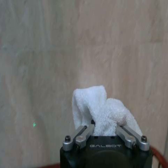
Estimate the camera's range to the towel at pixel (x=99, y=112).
6.8 inches

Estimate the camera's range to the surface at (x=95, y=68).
9.7 inches

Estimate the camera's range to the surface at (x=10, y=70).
9.5 inches

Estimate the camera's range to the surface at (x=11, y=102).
10.1 inches

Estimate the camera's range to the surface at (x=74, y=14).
8.7 inches

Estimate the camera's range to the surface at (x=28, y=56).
9.3 inches

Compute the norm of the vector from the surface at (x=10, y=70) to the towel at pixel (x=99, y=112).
7.5 inches

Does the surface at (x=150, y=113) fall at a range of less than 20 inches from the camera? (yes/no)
yes

